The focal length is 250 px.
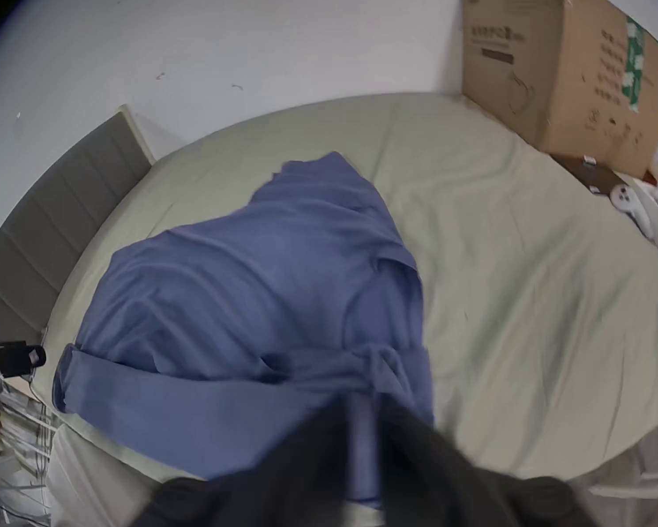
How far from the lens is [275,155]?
568 mm

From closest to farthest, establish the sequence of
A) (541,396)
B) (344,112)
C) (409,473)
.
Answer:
(409,473) → (541,396) → (344,112)

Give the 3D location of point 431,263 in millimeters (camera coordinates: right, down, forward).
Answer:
(116, -2, 271)

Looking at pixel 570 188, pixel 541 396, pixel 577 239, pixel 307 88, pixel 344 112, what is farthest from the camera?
pixel 307 88

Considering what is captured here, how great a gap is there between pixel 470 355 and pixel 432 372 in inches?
1.60

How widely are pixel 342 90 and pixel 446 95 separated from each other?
413mm

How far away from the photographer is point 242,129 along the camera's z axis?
0.853m

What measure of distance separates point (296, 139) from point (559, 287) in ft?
2.116

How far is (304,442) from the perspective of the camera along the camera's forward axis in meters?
0.064

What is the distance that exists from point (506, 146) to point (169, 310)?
689mm

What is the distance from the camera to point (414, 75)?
31.48 inches

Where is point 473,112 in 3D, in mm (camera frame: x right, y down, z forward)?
(434, -499, 620)

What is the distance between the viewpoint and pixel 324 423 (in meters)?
0.075

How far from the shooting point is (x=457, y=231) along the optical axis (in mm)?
295

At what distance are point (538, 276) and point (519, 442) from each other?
0.191 meters

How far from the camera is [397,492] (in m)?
0.055

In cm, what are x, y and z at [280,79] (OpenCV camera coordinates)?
(-21.9, -75.2, 85.1)

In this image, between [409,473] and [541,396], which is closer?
[409,473]

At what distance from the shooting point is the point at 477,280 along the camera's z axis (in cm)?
24.3

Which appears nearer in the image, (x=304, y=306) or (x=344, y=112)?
(x=304, y=306)

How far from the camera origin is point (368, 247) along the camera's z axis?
9.19 inches

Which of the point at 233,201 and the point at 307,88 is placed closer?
the point at 233,201

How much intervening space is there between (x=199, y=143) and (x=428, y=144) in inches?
37.57
